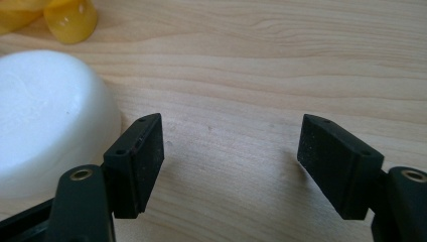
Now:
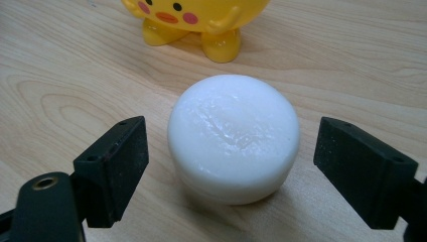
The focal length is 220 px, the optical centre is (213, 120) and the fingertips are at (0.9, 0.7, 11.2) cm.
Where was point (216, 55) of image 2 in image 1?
[62, 36]
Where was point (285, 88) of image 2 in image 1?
[138, 60]
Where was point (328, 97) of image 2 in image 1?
[182, 62]
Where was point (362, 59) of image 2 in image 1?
[223, 18]
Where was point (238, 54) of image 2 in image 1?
[92, 32]
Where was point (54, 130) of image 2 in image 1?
out of view
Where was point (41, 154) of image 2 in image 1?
out of view
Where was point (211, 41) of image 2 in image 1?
[53, 20]
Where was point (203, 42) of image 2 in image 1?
[48, 23]
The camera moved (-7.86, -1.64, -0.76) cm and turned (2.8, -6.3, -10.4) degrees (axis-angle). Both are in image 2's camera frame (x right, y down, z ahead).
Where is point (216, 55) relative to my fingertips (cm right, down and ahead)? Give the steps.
In image 1: (62, 36)
Lens distortion: small
With the camera's turn undone = (62, 36) rotated by (-2.8, 6.3, 10.4) degrees = (112, 31)
Parallax in x = 112 - 216 = -104 px
Pixels from centre = 112 - 213 = -101 px
Depth = (focal length * move right - pixels from centre * move ahead) / parallax = (220 * (-7.86) - (-101) * (-0.76)) / (-104) = (-1729.2 - 76.76) / (-104) = -1805.96 / (-104) = 17.4 cm
Right of the camera = (x - centre x) * depth / focal length = (216 - 213) * 17.4 / 220 = 0.2 cm
Down from the camera = (y - centre y) * depth / focal length = (55 - 120) * 17.4 / 220 = -5.1 cm
From the fingertips = (right, down, depth) - fingertips = (0.2, -5.1, 17.4) - (0.9, 0.7, 11.2) = (-0.7, -5.8, 6.2) cm
Would the fingertips close on that exact spot? no
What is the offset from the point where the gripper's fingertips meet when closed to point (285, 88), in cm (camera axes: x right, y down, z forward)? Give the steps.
In image 1: (138, 60)
Lens distortion: small
With the camera's turn undone = (138, 60) rotated by (-2.8, 6.3, 10.4) degrees = (175, 63)
Parallax in x = 175 - 285 = -110 px
Pixels from centre = 175 - 213 = -38 px
Depth = (focal length * move right - pixels from centre * move ahead) / parallax = (220 * (-7.86) - (-38) * (-0.76)) / (-110) = (-1729.2 - 28.88) / (-110) = -1758.08 / (-110) = 16.0 cm
Right of the camera = (x - centre x) * depth / focal length = (285 - 213) * 16.0 / 220 = 5.2 cm
Down from the camera = (y - centre y) * depth / focal length = (88 - 120) * 16.0 / 220 = -2.3 cm
From the fingertips = (right, down, depth) - fingertips = (5.2, -2.3, 16.0) - (0.9, 0.7, 11.2) = (4.3, -3.0, 4.8) cm
Would the fingertips close on that exact spot? no
